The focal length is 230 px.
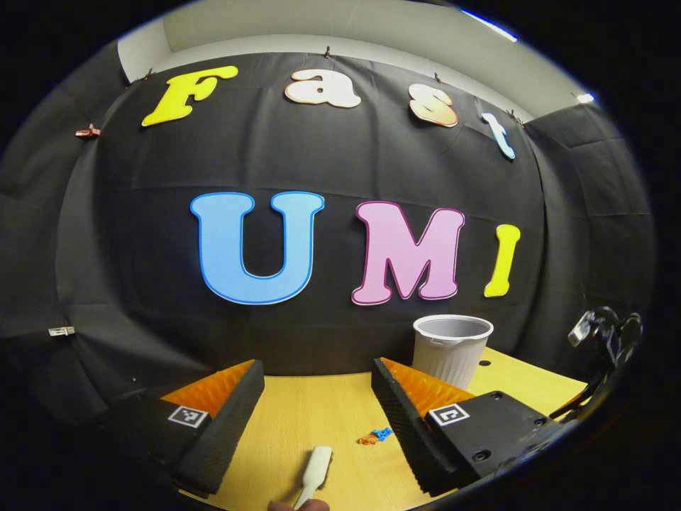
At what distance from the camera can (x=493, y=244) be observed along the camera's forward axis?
657mm

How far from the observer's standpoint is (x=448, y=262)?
62.3 centimetres

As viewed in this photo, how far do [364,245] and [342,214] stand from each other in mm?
101

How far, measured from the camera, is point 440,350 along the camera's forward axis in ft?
1.494

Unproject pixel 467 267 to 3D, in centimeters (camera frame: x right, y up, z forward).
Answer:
(41.0, -4.0, 64.5)

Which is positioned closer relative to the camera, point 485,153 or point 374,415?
point 374,415

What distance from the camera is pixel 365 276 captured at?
1.900 ft

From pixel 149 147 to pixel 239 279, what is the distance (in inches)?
21.11

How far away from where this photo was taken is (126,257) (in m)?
0.432

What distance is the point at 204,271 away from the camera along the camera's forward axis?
1.572 feet

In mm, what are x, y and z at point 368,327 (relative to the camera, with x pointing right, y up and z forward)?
(82, -225, 598)

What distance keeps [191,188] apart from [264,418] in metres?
0.694

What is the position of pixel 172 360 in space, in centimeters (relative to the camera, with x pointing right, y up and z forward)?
(-49.8, -36.7, 48.0)

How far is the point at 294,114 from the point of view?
0.496 m

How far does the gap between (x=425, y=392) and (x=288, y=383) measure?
0.632 m

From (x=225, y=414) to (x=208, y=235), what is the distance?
50.0 cm

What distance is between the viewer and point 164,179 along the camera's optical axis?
0.433 m

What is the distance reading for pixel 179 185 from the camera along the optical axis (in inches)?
17.50

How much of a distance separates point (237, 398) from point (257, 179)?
1.704ft

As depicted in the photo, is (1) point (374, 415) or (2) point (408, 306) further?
(2) point (408, 306)
